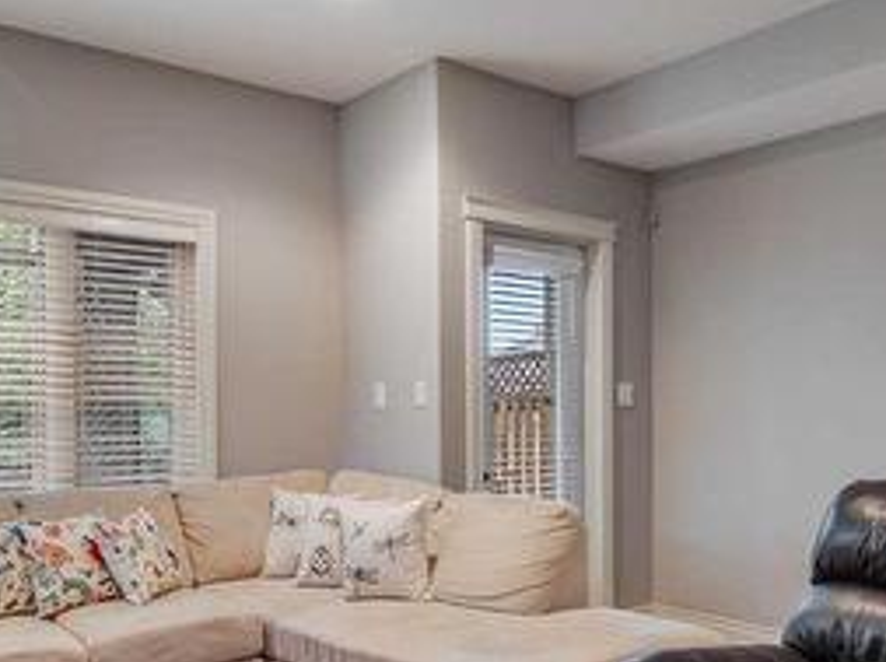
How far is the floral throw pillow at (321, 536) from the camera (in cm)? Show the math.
Opposite edges: (322, 497), (318, 587)
Actual span ≈ 34.9 cm
Apparent span = √((322 - 318)² + (587 - 497)²) = 90 px
Focal length ≈ 940 px
Distance = focal length · actual span / apparent span = 940 · 34.9 / 90 = 364.5 cm
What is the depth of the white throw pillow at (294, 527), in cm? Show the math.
Opposite edges: (297, 490), (284, 578)
Actual span ≈ 36.0 cm
Apparent span = √((297 - 284)² + (578 - 490)²) = 89 px
Distance = focal length · actual span / apparent span = 940 · 36.0 / 89 = 380.2 cm
